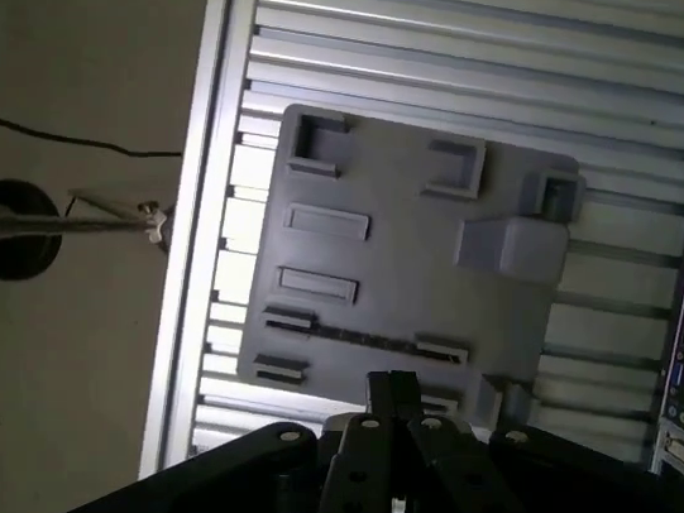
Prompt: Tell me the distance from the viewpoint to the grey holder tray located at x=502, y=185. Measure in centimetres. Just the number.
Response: 35.6

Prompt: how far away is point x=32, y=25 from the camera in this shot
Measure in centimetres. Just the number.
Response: 114.3

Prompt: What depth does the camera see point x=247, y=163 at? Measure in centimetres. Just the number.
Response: 37.0

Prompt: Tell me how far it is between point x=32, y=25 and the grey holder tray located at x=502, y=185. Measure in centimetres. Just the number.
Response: 123.6

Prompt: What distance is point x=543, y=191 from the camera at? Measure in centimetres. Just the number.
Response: 31.9

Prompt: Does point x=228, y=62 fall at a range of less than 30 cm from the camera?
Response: no

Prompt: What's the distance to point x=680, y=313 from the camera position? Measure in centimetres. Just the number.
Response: 35.2

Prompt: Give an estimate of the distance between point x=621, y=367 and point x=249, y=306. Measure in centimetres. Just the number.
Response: 28.0

